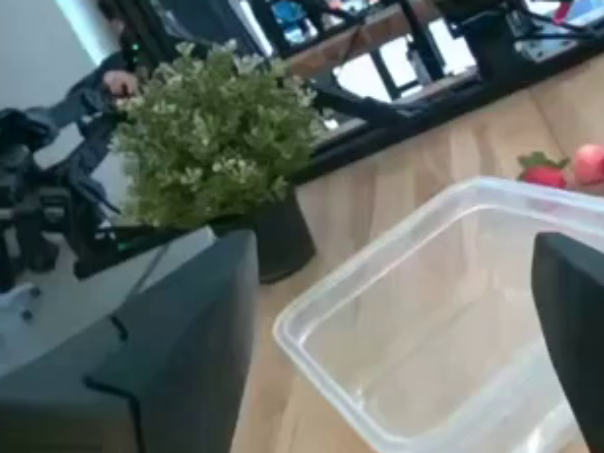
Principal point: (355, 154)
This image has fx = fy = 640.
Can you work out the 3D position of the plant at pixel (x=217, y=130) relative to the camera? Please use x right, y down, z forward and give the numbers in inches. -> (-4.1, -0.5, 19.8)
